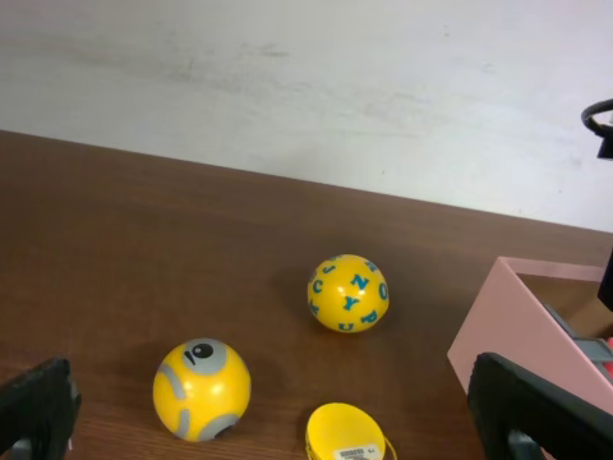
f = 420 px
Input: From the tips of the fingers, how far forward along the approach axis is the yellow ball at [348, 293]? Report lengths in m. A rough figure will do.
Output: about 0.19 m
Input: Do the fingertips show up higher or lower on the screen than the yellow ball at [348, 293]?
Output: lower
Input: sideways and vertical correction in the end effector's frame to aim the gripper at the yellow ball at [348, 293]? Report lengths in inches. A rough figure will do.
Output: right: 2 in, then down: 4 in
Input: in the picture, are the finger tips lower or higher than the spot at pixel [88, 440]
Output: higher
